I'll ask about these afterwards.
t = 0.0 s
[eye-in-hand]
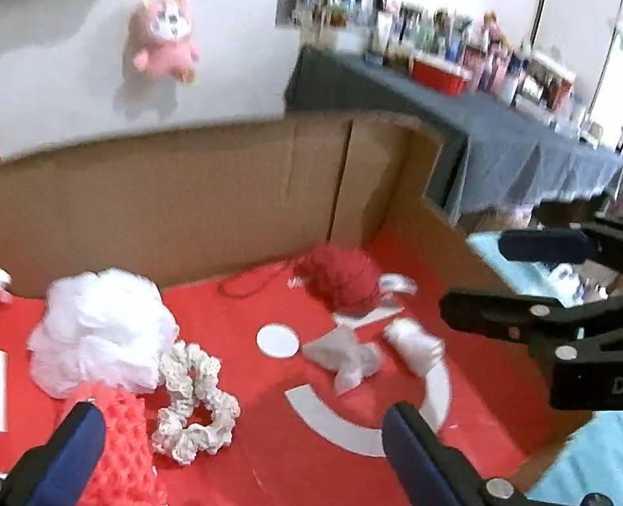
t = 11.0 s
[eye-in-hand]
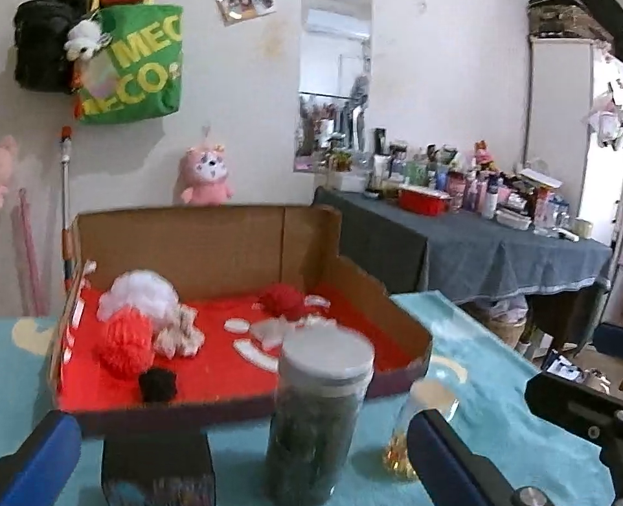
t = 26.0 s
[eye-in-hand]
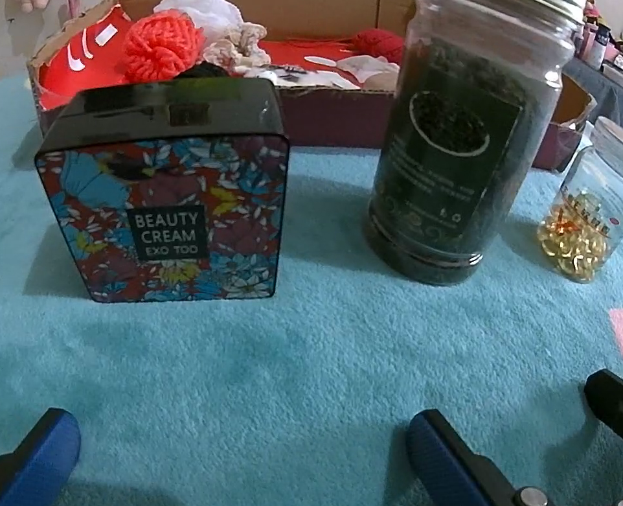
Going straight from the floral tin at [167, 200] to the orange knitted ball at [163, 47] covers 7.5in.
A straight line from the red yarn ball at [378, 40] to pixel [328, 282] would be 12.7in long.
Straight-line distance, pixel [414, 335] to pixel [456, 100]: 3.2in.
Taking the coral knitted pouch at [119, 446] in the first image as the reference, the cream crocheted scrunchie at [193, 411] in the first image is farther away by 2.6in.
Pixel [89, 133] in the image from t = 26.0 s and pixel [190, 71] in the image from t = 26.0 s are 5.9in apart.
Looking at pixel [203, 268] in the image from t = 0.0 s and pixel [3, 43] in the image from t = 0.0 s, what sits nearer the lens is pixel [203, 268] in the image from t = 0.0 s.
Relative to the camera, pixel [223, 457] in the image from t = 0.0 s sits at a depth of 8.3in.
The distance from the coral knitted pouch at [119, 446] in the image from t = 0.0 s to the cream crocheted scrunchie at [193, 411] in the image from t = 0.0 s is 2.7in.
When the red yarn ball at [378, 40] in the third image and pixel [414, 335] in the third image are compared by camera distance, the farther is the red yarn ball at [378, 40] in the third image.
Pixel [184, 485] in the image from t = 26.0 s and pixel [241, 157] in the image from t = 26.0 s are 3.4in apart.
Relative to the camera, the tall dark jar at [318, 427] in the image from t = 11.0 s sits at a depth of 8.6in.
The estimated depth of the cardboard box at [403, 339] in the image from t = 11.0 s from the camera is 16.7in.
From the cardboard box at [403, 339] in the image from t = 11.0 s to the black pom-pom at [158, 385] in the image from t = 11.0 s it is 10.2in.
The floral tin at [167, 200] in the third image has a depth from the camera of 4.1in.
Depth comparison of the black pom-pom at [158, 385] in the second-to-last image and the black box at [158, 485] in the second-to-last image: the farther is the black pom-pom.
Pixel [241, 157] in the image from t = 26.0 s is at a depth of 3.9in.
